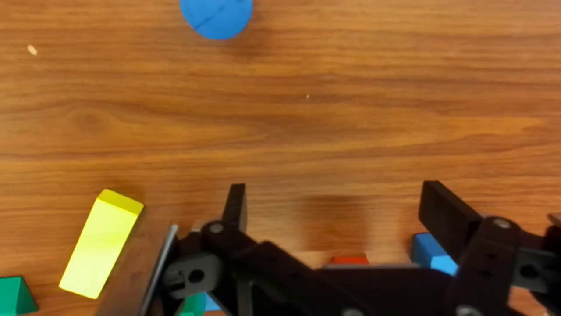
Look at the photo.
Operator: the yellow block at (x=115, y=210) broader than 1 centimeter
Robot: yep
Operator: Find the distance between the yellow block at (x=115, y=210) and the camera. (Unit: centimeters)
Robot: 21.9
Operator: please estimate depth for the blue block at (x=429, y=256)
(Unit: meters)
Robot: 0.237
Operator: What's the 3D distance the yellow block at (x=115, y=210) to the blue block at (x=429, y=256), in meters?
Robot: 0.226
